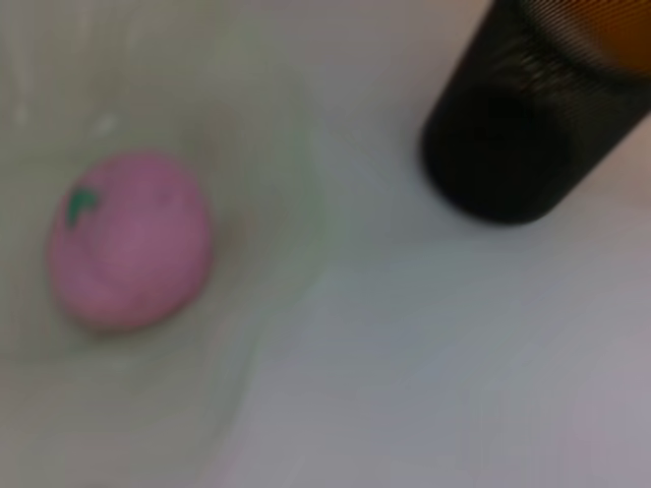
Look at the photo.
As far as I can tell, the surface at (x=439, y=26) is 0.341 m from the camera.
Relative to the camera, the surface at (x=639, y=362) sits at a depth of 0.280 m.
The surface at (x=64, y=255) has a depth from the camera of 0.214 m.
